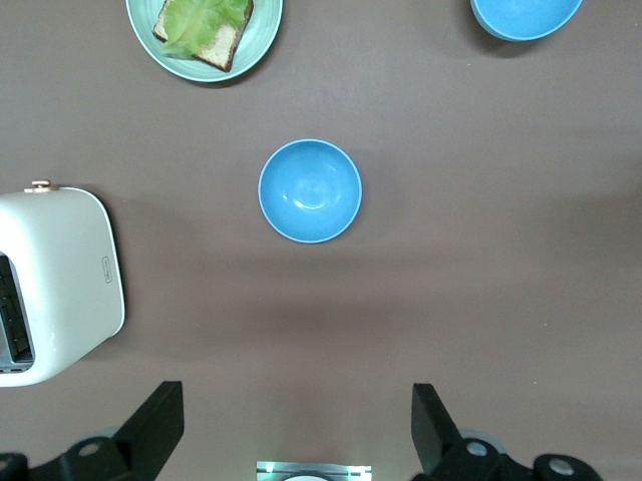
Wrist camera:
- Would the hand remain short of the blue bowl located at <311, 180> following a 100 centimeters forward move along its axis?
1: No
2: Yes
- 1
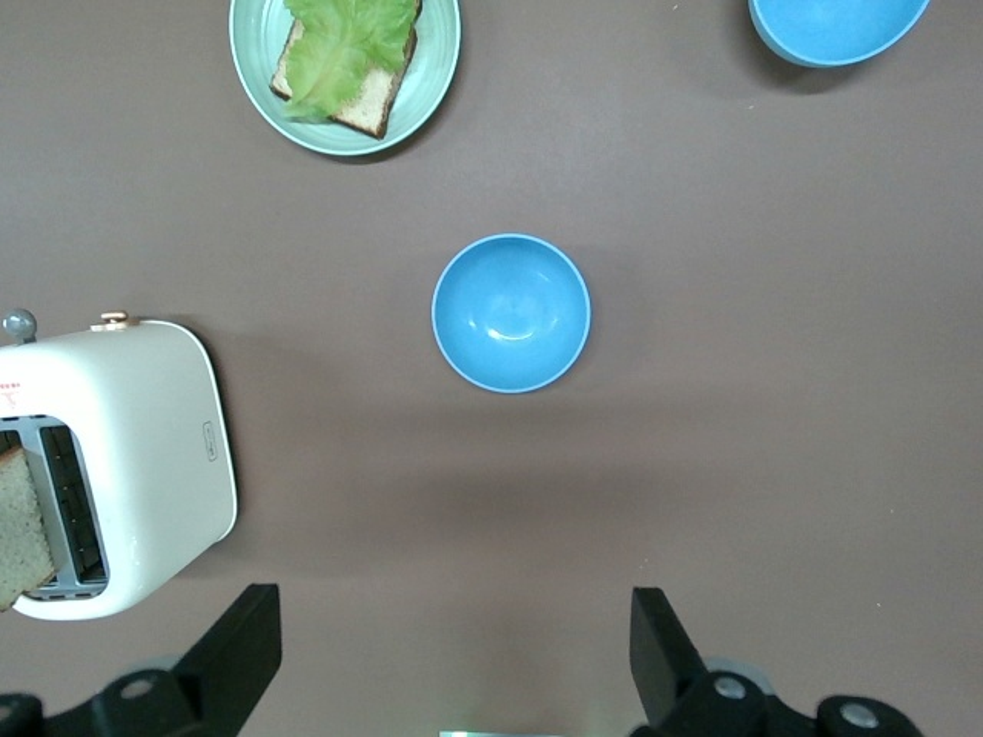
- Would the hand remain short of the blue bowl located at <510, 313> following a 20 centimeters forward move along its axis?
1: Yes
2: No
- 1
